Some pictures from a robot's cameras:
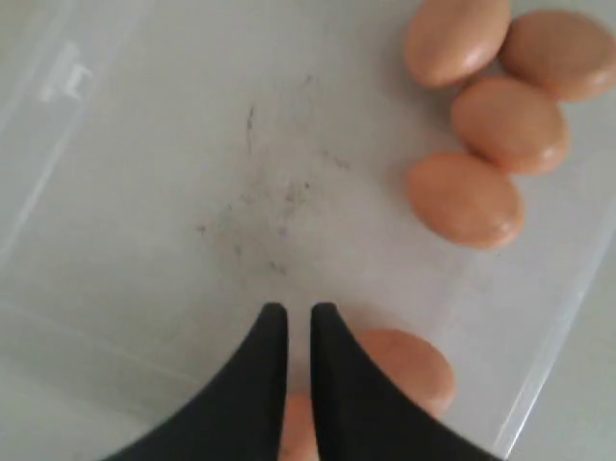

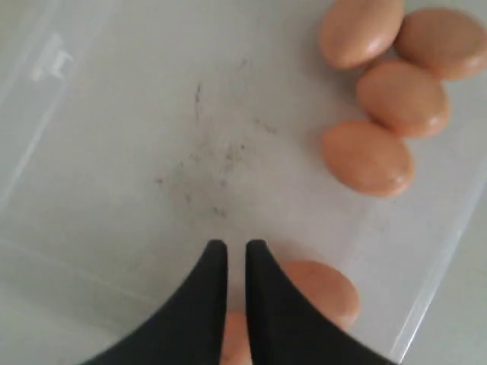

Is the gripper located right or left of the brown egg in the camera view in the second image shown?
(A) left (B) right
(A)

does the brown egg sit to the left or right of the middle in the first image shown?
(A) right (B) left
(A)

